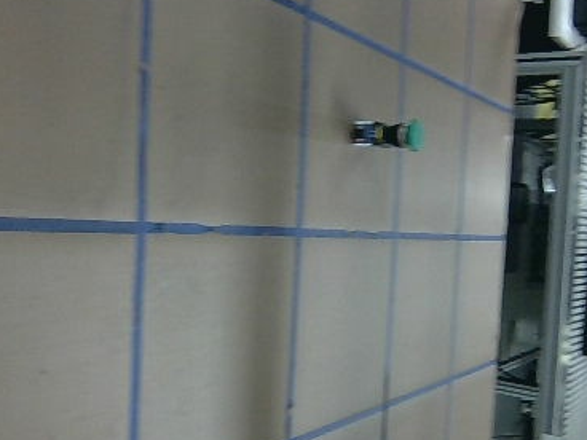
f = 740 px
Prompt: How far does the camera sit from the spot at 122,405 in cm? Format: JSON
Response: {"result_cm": 61.5}

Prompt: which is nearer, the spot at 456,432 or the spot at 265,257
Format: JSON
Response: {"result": "spot at 265,257"}

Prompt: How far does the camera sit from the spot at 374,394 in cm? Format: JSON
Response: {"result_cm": 99.9}

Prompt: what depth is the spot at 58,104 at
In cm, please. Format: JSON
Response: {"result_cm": 54.7}

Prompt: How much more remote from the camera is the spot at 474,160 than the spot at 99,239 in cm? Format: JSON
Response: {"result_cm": 67.0}

